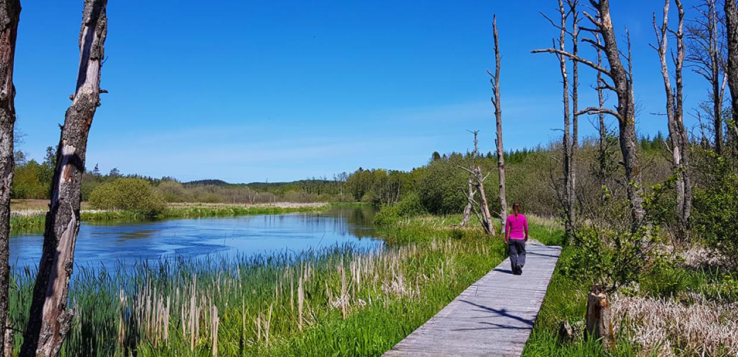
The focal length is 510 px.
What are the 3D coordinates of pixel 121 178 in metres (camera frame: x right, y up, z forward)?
(-19.98, -0.02, 41.44)

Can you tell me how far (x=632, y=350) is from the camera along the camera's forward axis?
15.2 feet

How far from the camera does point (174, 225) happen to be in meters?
33.8

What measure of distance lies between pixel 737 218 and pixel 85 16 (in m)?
7.25

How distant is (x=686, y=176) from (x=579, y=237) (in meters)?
9.38

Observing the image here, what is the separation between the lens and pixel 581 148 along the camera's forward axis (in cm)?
3334

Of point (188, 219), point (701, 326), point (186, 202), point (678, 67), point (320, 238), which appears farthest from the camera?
point (186, 202)

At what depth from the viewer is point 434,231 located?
20.1 meters

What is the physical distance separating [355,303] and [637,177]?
5.16m

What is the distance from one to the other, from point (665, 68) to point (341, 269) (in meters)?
12.8

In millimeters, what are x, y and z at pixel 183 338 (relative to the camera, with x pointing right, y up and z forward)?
(-1930, -1670, 5340)

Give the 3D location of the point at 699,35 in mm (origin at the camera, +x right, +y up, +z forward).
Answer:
(10026, 4341, 15555)

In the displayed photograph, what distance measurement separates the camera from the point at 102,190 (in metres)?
41.2

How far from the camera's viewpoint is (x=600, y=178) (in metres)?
13.2

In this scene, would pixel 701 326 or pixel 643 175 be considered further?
pixel 643 175

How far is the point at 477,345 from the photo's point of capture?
4.61 metres

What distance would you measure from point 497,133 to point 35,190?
4567 cm

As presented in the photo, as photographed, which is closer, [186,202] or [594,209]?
[594,209]

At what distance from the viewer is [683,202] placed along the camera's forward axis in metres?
13.3

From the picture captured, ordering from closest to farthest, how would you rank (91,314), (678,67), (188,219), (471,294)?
(91,314), (471,294), (678,67), (188,219)

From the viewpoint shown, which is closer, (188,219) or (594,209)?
(594,209)

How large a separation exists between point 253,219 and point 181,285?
36.8 m

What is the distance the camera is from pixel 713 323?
491 centimetres
